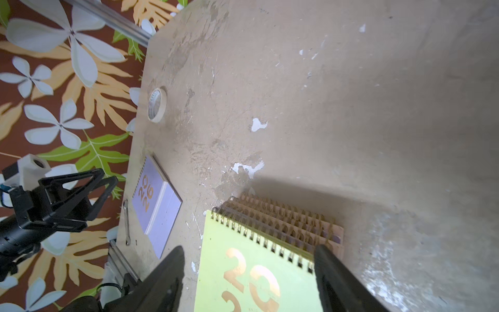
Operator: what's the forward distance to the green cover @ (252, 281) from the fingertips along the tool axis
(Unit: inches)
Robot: Approx. 1.5in
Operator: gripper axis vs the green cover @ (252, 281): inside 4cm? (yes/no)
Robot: No
